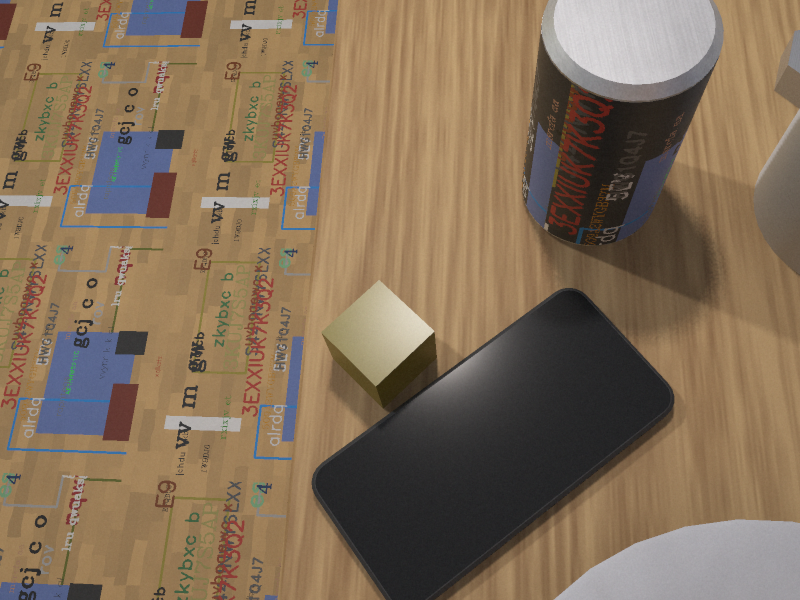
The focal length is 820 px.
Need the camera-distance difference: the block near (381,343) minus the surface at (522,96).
-0.086 m
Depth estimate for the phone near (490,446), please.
0.357 m
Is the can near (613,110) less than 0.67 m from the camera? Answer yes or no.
yes
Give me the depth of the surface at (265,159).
1.191 m
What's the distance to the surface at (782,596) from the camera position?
0.322 m
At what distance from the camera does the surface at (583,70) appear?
0.294 m
